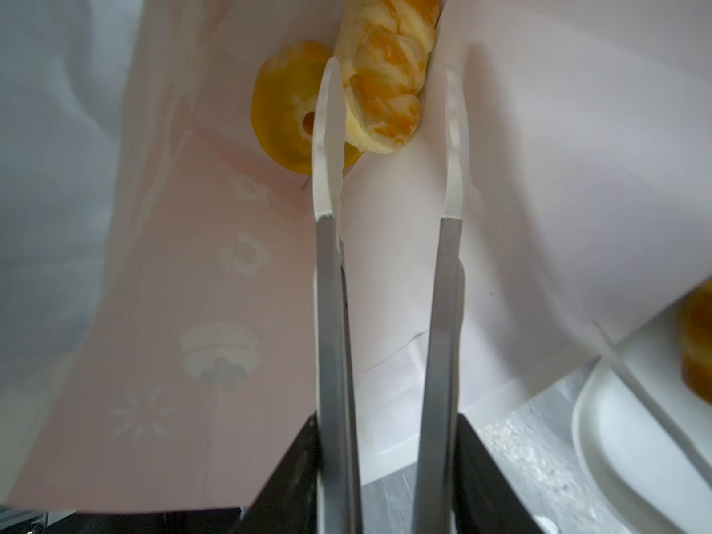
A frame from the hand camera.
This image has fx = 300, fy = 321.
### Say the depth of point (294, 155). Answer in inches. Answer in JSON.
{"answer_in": 8.2}

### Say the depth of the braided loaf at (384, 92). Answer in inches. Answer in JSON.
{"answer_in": 6.5}

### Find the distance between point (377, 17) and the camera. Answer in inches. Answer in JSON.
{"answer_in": 6.1}

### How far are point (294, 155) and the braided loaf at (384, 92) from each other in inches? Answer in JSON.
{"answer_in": 2.9}

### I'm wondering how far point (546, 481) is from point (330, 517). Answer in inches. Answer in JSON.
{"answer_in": 5.4}

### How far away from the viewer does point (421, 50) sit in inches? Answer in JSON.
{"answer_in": 6.6}

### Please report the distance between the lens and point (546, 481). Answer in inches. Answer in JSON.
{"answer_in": 5.9}

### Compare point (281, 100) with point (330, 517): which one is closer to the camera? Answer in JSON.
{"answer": "point (330, 517)"}

